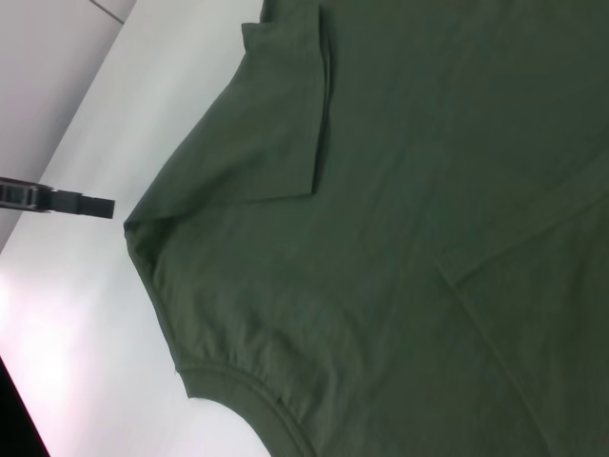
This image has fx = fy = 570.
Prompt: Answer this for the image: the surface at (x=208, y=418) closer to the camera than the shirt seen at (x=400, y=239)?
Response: No.

